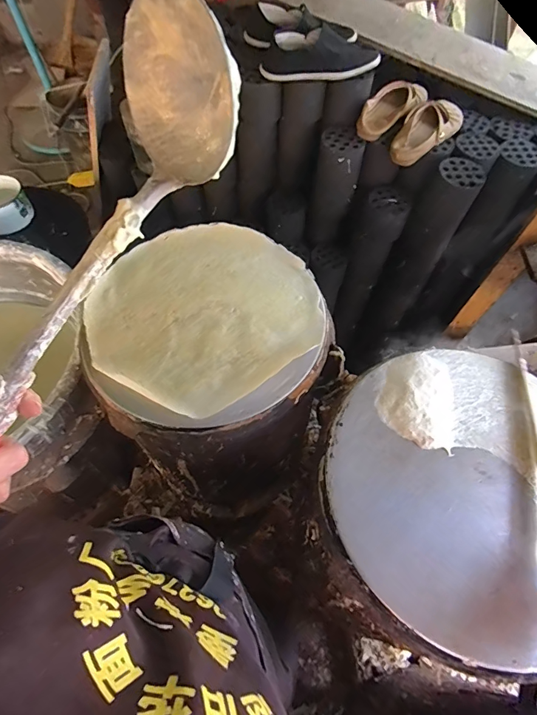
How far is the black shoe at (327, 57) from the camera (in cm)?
86.5
